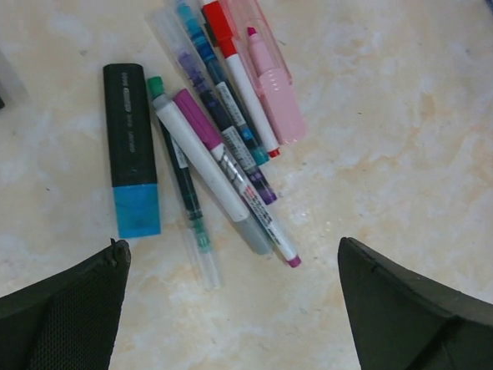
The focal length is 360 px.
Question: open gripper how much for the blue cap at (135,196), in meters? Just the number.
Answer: 0.026

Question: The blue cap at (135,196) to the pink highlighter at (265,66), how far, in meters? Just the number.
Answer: 0.118

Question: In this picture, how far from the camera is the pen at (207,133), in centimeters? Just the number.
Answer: 22.8

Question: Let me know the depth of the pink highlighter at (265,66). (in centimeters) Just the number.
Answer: 23.4

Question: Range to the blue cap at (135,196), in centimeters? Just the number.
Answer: 21.6

